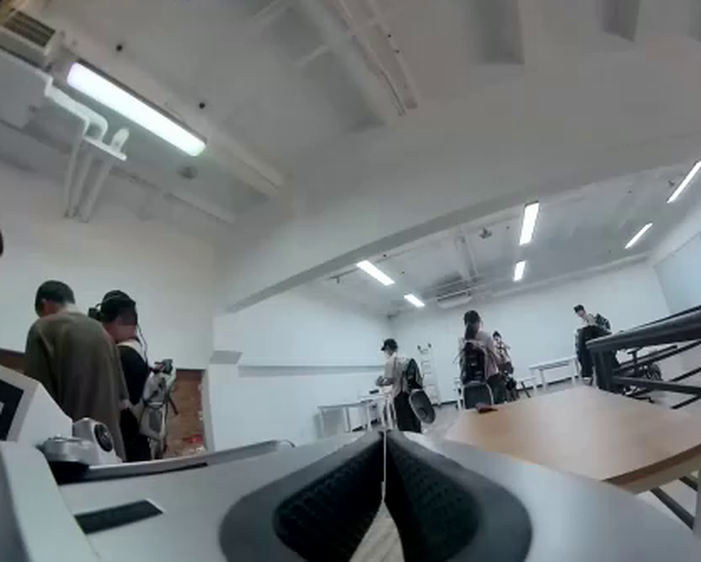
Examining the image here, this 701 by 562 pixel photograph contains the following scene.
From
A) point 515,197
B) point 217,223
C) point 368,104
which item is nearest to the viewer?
point 515,197

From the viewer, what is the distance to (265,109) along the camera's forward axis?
2.35 meters

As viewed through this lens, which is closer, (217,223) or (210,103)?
(210,103)

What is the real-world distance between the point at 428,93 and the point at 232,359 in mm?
3886

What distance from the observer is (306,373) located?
424.9 cm

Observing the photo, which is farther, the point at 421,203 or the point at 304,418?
the point at 304,418

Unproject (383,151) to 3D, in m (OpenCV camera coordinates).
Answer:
(0.298, -1.274, 2.358)

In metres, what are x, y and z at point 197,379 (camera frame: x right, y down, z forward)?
(-1.942, 1.186, 2.821)

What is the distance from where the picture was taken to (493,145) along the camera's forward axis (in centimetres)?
179.9

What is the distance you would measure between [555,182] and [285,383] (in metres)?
4.23

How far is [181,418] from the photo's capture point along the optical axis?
246.2 centimetres

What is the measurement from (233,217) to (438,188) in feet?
9.29

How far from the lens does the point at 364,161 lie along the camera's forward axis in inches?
96.37

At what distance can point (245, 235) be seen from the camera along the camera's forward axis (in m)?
3.21

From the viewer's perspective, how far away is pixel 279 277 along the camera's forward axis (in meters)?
2.70

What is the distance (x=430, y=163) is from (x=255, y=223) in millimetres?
2185

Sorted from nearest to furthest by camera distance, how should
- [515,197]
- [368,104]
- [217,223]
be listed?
[515,197] < [368,104] < [217,223]

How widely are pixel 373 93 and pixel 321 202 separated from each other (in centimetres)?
119.4

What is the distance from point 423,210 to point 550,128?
132.1 cm

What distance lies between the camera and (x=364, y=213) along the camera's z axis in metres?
2.30

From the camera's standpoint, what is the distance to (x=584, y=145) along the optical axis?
1.40m

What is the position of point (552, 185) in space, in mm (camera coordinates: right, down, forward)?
(1532, -784, 1557)
